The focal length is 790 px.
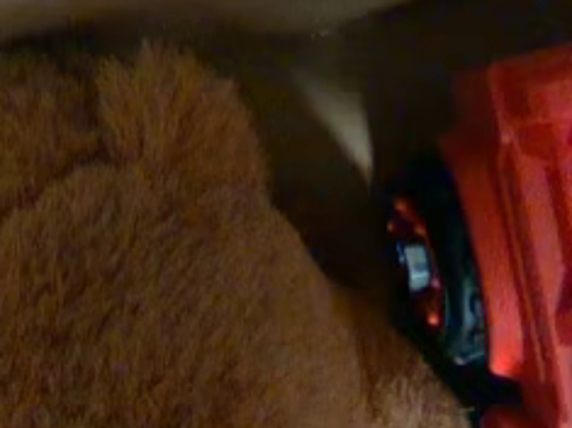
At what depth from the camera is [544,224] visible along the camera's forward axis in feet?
0.32

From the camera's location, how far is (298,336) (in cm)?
8.3

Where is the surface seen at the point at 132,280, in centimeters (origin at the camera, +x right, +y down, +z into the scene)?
(-1.6, 0.7, 8.0)

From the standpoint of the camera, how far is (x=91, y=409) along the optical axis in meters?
0.07

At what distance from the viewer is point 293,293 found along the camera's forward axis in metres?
0.09

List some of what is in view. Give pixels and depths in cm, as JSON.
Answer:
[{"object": "brown teddy bear", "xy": [135, 421], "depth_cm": 7.3}]

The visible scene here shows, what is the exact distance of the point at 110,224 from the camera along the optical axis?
0.275 ft

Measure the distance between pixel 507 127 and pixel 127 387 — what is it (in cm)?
5.3

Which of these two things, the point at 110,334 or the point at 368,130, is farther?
the point at 368,130

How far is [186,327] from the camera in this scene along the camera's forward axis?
0.08m

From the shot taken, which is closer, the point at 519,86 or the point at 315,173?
the point at 519,86

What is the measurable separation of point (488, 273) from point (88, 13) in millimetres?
60

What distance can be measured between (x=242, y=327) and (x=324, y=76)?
69mm

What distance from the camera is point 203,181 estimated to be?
8.9 centimetres

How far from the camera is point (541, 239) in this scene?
0.10m

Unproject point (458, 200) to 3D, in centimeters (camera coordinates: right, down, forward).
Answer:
(2.3, -0.1, 11.5)

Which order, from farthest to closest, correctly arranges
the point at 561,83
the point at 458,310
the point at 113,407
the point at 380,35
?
the point at 380,35 → the point at 458,310 → the point at 561,83 → the point at 113,407
